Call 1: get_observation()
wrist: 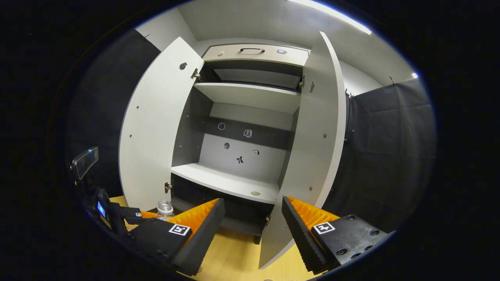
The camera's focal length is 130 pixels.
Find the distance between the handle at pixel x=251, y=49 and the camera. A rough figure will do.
436 mm

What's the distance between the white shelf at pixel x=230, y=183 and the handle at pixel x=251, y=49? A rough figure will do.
710 mm

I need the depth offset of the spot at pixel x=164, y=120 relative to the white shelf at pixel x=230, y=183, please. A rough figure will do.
-123 mm

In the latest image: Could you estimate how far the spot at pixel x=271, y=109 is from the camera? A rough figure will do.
672 mm

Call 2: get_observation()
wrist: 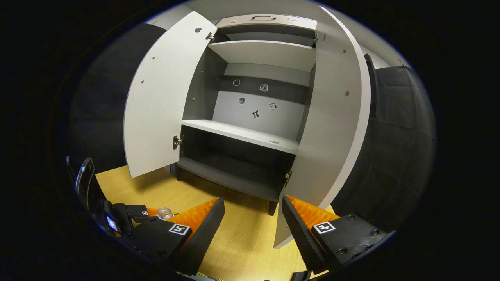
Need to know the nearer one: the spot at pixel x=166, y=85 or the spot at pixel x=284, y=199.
the spot at pixel x=284, y=199

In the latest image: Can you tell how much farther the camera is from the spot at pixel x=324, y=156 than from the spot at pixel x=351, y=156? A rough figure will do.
71 mm

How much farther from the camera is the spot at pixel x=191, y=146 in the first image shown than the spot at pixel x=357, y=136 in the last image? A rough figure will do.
516 mm

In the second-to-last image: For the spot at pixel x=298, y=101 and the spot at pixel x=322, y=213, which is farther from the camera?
the spot at pixel x=298, y=101

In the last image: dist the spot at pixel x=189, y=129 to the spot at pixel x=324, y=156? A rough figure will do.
547 mm

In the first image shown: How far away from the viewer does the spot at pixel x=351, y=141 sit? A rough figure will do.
851 mm

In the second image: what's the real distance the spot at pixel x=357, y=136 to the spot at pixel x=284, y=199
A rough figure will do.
119 mm

